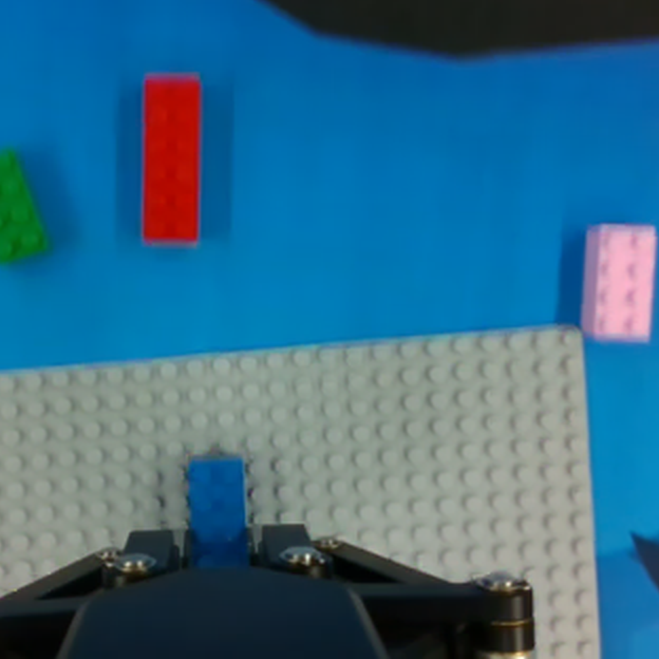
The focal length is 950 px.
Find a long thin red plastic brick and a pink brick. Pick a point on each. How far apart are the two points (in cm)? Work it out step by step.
Long thin red plastic brick: at (170, 89), depth ≈ 27.5 cm
Pink brick: at (622, 246), depth ≈ 27.7 cm
Difference across the image ≈ 13.8 cm
Depth difference = 27.7 - 27.5 = 0.2 cm
Straight-line distance = √(difference across the image² + depth difference²) = √(13.8² + 0.2²) = 13.8 cm
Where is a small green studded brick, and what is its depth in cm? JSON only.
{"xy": [1, 195], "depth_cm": 27.4}
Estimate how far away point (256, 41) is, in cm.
28.1
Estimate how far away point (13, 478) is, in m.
0.286
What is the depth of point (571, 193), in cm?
28.6
